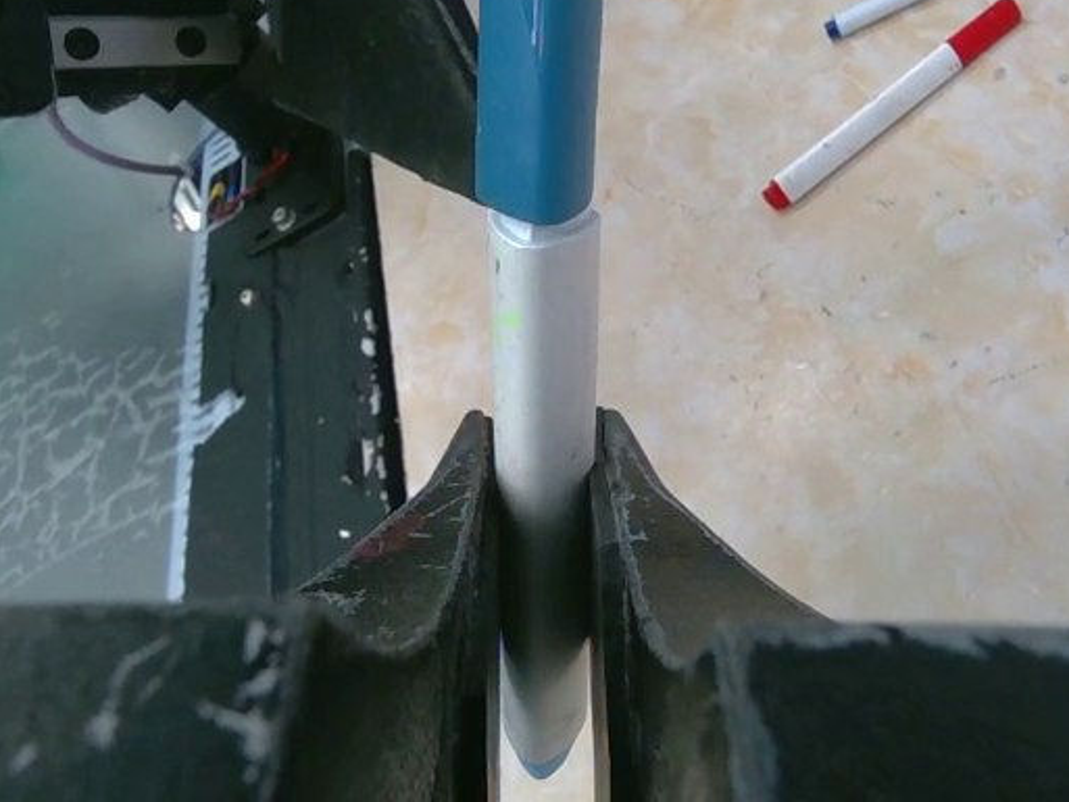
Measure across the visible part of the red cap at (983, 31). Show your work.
True size: about 3.0 cm
Edge pixels: (956, 53), (1018, 4)
Size in the image = sqrt((1018 - 956)^2 + (53 - 4)^2) = 79 px
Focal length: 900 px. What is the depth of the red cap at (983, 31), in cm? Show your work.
Depth = focal length * true size / size in the image = 900 * 3.0 / 79 = 34.2 cm
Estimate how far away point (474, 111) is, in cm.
12.7
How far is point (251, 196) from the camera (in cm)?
55.1
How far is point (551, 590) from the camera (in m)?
0.106
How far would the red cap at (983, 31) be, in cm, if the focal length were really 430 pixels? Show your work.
Depth = focal length * true size / size in the image = 430 * 3.0 / 79 = 16.3 cm
